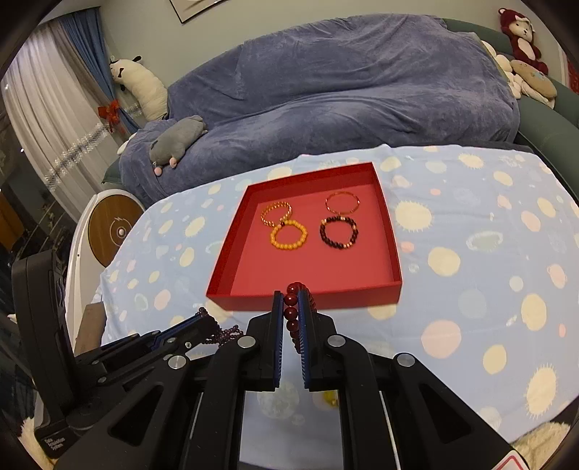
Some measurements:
Find the depth of the point at (256, 228). In millimetres, please. Roughly 405 mm from the viewpoint.
Along the viewing direction, how far away is the point at (444, 222), in millimetres? Its depth is about 279 mm.
From this vantage point, how far off is the point at (389, 127), in millimetres? I'd say 758 mm.
Depth estimate for the point at (367, 71), please. In millimetres, please. It's about 886 mm away.
Can you tell how far the point at (223, 72) is from the camera, in millimetres? About 1143 mm.
Depth estimate for the point at (421, 263), please. In millimetres, please. Around 257 mm.
